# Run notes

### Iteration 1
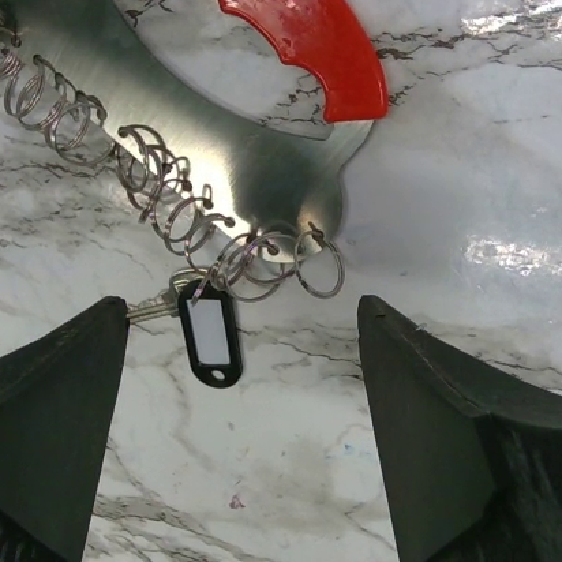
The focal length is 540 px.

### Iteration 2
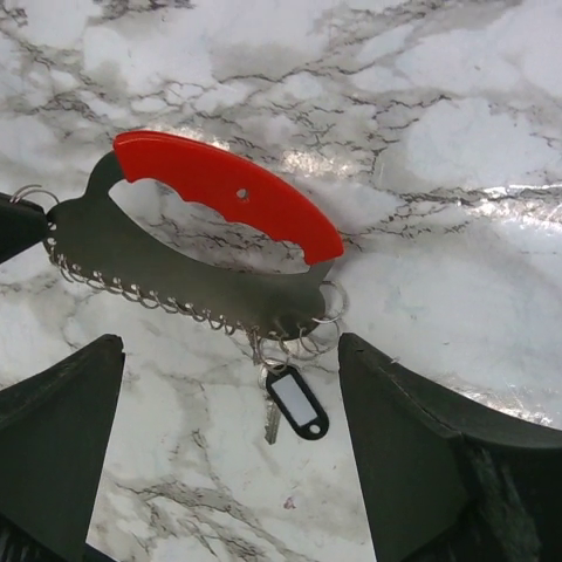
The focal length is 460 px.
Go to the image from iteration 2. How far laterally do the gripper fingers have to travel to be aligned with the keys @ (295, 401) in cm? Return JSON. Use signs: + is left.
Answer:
{"left_cm": -3.5}
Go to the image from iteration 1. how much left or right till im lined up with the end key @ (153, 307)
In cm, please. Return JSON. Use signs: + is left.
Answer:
{"left_cm": 3.7}
